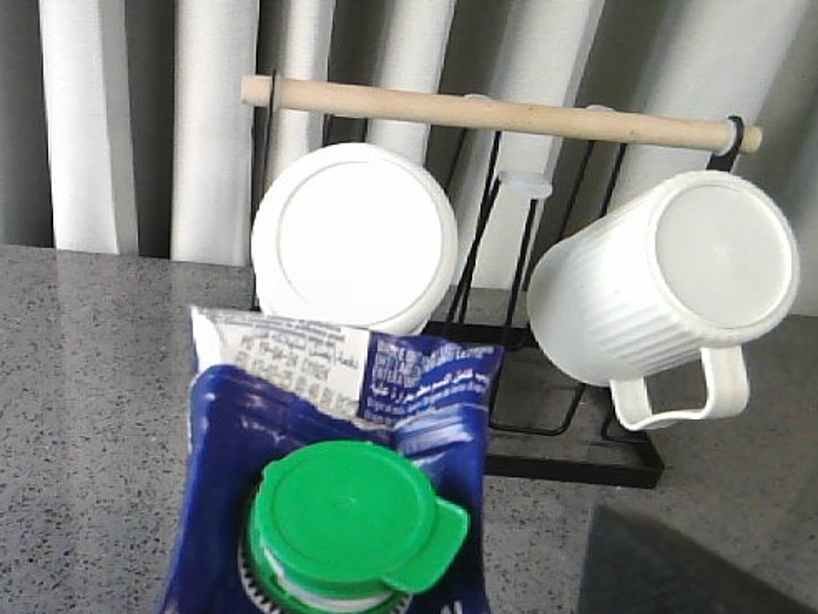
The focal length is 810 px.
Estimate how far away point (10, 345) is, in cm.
47.9
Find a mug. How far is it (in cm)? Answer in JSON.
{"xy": [684, 275], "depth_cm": 33.3}
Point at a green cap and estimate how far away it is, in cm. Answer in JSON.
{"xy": [354, 531], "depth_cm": 13.0}
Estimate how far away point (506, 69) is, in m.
0.495
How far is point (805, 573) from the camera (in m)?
0.397
